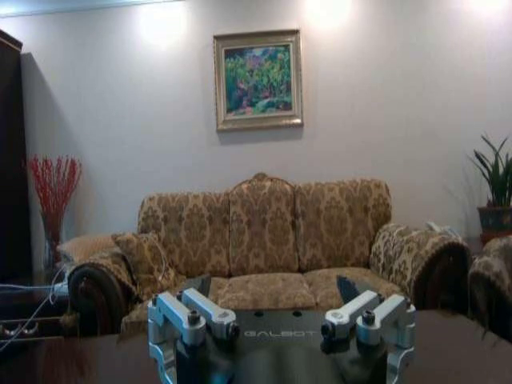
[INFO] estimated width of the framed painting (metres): 0.77
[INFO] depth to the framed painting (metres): 2.36
